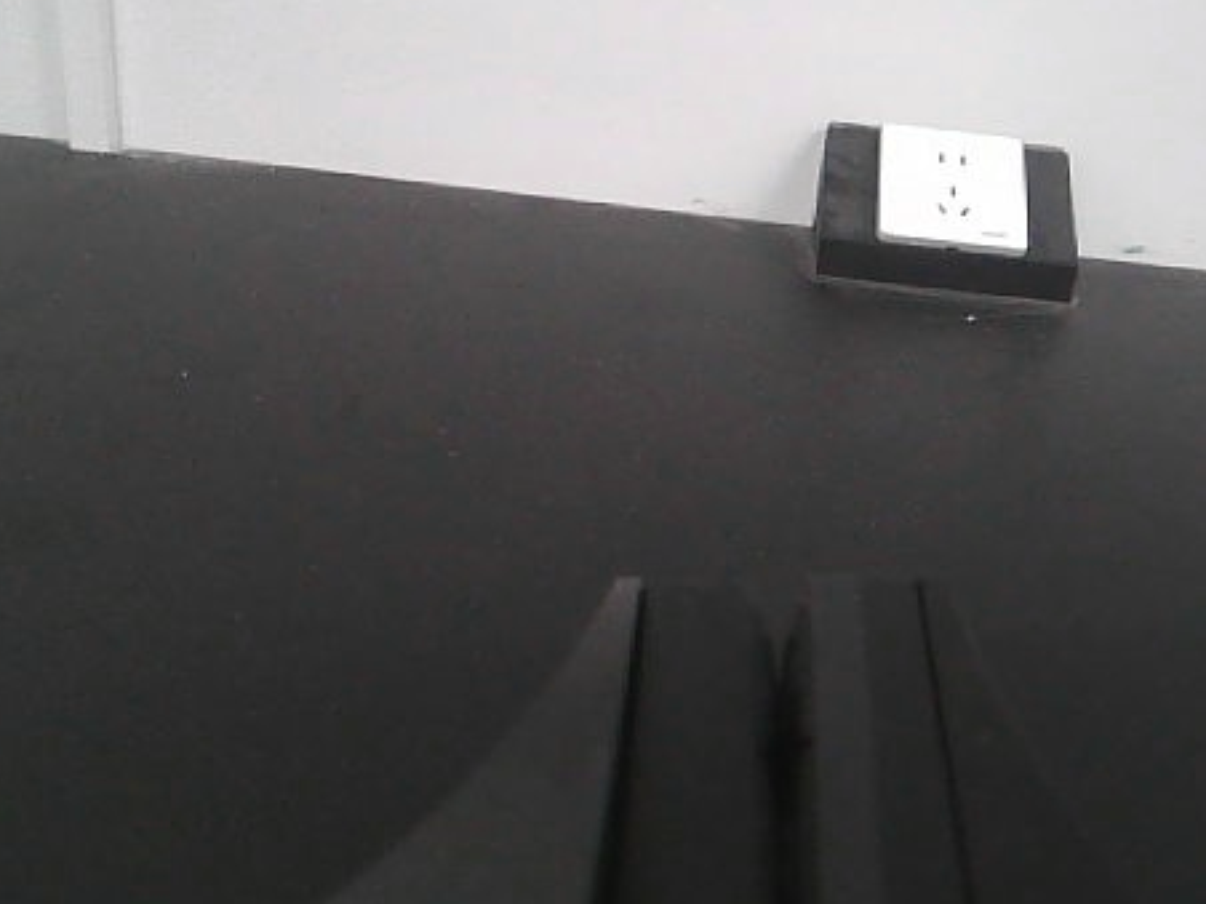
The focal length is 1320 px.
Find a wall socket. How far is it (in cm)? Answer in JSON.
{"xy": [951, 188], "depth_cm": 75.4}
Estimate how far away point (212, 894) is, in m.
0.30
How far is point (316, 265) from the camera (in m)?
0.66
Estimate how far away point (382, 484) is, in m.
0.47
